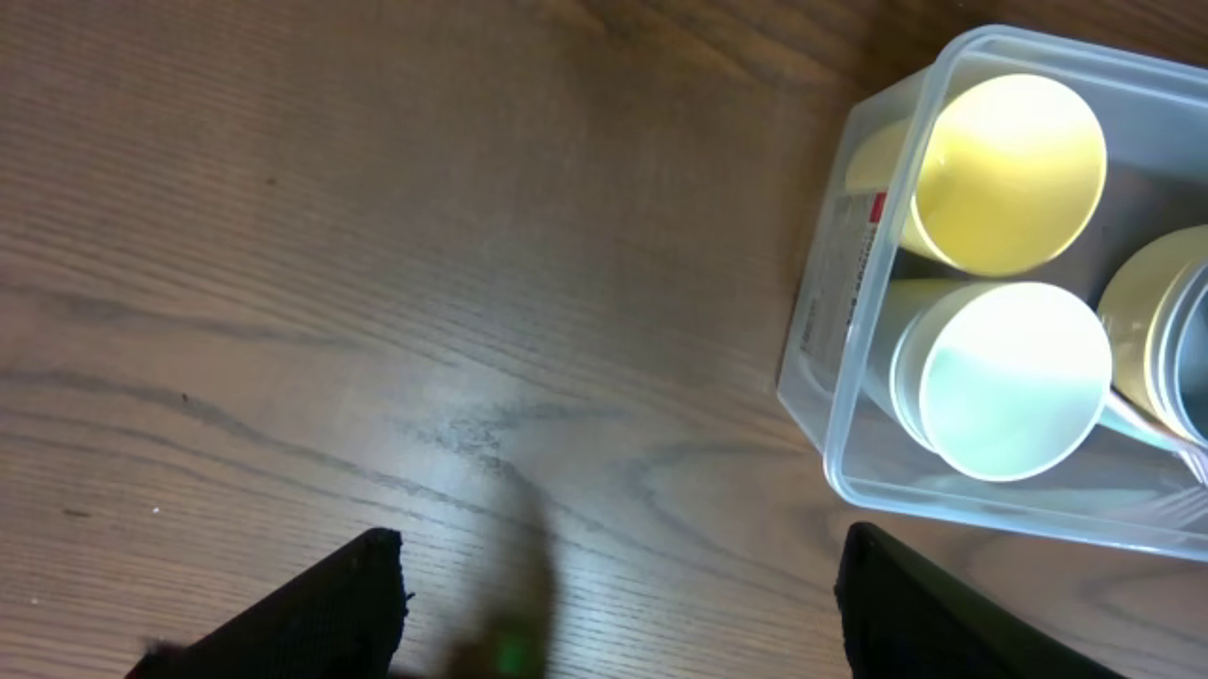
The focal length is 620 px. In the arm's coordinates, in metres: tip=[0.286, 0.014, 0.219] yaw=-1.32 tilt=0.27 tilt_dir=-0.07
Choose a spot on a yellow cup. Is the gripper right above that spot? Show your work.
Yellow cup: pixel (1012, 176)
Spot straight below the gripper: (567, 318)
Error right in the picture ≈ 0.194 m
Error up in the picture ≈ 0.073 m
Picture right, in the arm's axes = (cos(yaw), sin(yaw)) = (cos(-1.32), sin(-1.32)) = (0.248, -0.969)
Picture up, in the arm's axes = (-sin(yaw), cos(yaw)) = (0.969, 0.248)
Move = error right × picture right + error up × picture up = 0.194 × (0.248, -0.969) + 0.073 × (0.969, 0.248) = (0.119, -0.170) m
Target = tip + move = (0.286, 0.014) + (0.119, -0.170) = (0.405, -0.156) m
Length of the move = √(0.119² + (-0.170)²) = 0.208 m
Lined up (within 0.02 m)? 0.208 ≥ 0.02, so no
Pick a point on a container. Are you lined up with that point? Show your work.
Container: pixel (1122, 498)
Spot straight below the gripper: (567, 318)
Error right in the picture ≈ 0.337 m
Error up in the picture ≈ -0.111 m
Picture right, in the arm's axes = (cos(yaw), sin(yaw)) = (cos(-1.32), sin(-1.32)) = (0.248, -0.969)
Picture up, in the arm's axes = (-sin(yaw), cos(yaw)) = (0.969, 0.248)
Move = error right × picture right + error up × picture up = 0.337 × (0.248, -0.969) + (-0.111) × (0.969, 0.248) = (-0.024, -0.354) m
Target = tip + move = (0.286, 0.014) + (-0.024, -0.354) = (0.262, -0.340) m
Length of the move = √((-0.024)² + (-0.354)²) = 0.355 m
Lined up (within 0.02 m)? 0.355 ≥ 0.02, so no
